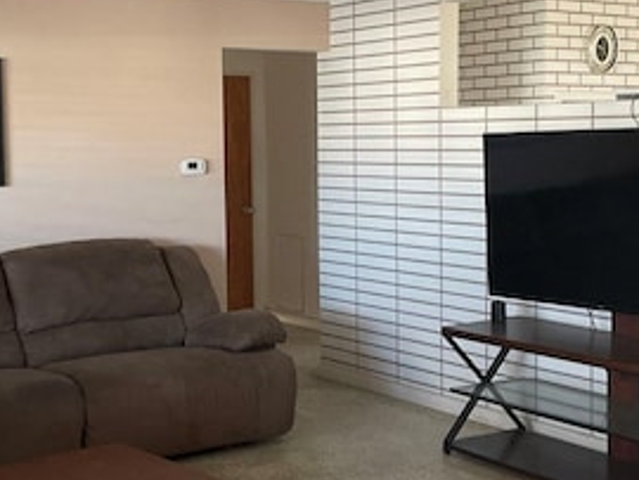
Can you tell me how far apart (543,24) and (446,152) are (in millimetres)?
824

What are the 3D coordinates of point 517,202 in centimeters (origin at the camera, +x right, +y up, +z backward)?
(87, 17, -482)

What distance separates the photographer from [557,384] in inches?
194

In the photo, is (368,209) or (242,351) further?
(368,209)

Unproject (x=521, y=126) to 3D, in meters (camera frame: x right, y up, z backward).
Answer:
(0.94, 0.53, -5.10)

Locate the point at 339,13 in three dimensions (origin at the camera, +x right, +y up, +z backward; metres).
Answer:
(0.11, 1.30, -6.23)

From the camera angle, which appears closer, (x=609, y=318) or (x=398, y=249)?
(x=609, y=318)

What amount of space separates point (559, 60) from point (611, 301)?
1681 millimetres

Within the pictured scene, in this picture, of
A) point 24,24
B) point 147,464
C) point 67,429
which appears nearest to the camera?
point 147,464

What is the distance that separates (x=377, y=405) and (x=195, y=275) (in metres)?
1.20

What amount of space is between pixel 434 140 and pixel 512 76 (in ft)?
1.85

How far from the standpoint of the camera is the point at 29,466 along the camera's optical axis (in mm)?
3807

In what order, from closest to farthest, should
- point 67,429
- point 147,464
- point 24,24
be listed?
point 147,464 → point 67,429 → point 24,24

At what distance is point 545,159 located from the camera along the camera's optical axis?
466 cm

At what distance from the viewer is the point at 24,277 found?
5142 mm

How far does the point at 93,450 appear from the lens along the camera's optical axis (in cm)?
400

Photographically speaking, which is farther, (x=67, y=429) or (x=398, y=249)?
(x=398, y=249)

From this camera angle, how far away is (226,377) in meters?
4.93

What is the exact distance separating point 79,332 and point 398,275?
5.74 feet

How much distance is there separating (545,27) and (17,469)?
3.40m

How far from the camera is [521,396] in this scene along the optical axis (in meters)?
4.74

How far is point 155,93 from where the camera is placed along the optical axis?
19.3ft

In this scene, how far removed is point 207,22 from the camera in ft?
19.7
